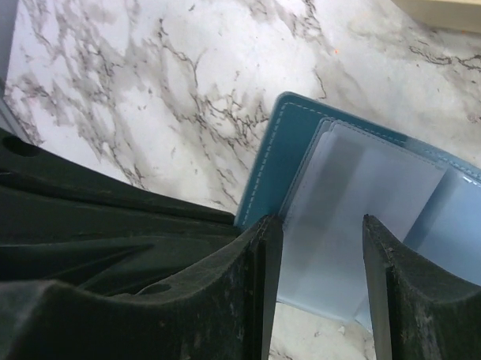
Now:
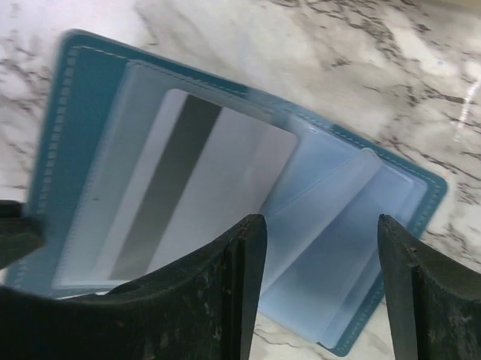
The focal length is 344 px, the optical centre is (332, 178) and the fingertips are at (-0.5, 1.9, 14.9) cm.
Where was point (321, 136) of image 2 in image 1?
[469, 183]
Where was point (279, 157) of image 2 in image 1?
[423, 194]
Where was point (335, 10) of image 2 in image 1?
out of view
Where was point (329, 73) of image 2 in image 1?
[476, 125]
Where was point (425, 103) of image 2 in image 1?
out of view
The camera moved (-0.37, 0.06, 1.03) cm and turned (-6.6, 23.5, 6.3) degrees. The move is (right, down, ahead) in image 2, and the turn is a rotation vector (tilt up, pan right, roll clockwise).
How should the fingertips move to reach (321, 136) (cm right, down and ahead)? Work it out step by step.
In image 1: (469, 183)
Lens distortion: small
With the camera's turn undone = (469, 183) rotated by (6.6, -23.5, -6.3) degrees = (319, 137)
Shift in x = 319 - 321 = -2 px, too small to triangulate
Depth ~ 14.9 cm
Right of the camera = (x - centre x) * depth / focal length = (321 - 332) * 14.9 / 344 = -0.5 cm
Down from the camera = (y - centre y) * depth / focal length = (136 - 178) * 14.9 / 344 = -1.8 cm
From the fingertips = (right, down, depth) - fingertips = (-0.5, -1.8, 14.9) - (-0.5, 1.9, 14.9) = (0.0, -3.7, 0.0) cm
If I closed now, would that point be between the fingertips? no
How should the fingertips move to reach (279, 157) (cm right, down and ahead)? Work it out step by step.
In image 1: (423, 194)
Lens distortion: small
With the camera's turn undone = (423, 194) rotated by (6.6, -23.5, -6.3) degrees = (279, 152)
Shift in y = 152 - 157 = -5 px, too small to triangulate
Depth ~ 14.7 cm
Right of the camera = (x - centre x) * depth / focal length = (279 - 332) * 14.7 / 344 = -2.3 cm
Down from the camera = (y - centre y) * depth / focal length = (157 - 178) * 14.7 / 344 = -0.9 cm
From the fingertips = (right, down, depth) - fingertips = (-2.3, -0.9, 14.7) - (-0.5, 1.9, 14.9) = (-1.8, -2.8, -0.2) cm
If I closed now, would that point be between the fingertips? no
